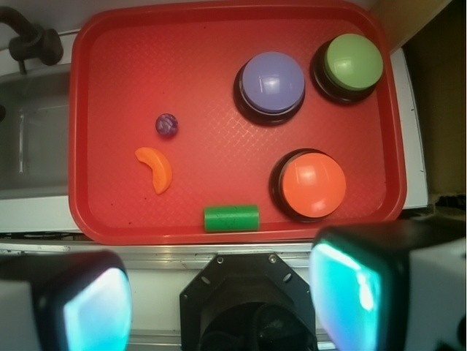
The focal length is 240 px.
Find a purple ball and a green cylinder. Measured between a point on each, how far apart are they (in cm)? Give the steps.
Purple ball: at (168, 124), depth ≈ 27.6 cm
Green cylinder: at (231, 219), depth ≈ 25.9 cm
Gap across the image ≈ 12.8 cm
Depth gap = 27.6 - 25.9 = 1.7 cm
Total distance = sqrt(gap across the image^2 + depth gap^2) = sqrt(12.8^2 + 1.7^2) = 12.9 cm
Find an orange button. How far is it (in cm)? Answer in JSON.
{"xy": [314, 184], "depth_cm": 25.2}
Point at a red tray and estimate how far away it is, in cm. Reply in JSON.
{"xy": [218, 28], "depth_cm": 30.2}
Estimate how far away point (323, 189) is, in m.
0.252
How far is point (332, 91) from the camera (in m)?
0.280
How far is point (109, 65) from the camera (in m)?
0.300
